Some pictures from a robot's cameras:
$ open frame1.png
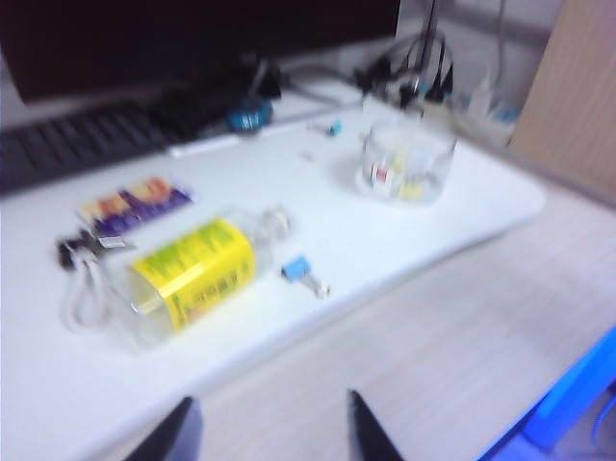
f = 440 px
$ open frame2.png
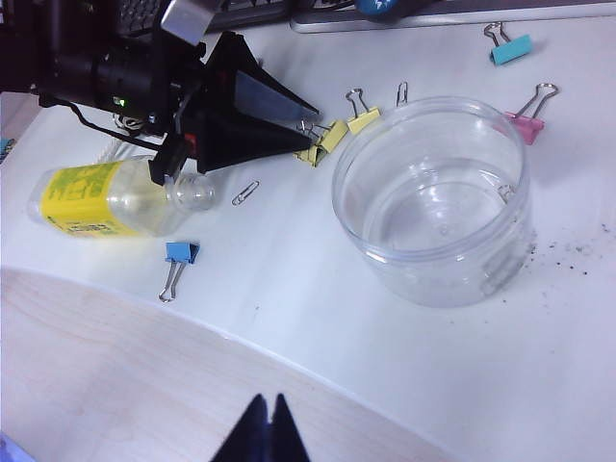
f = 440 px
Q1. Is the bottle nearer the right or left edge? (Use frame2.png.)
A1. Left.

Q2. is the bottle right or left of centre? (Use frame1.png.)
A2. Left.

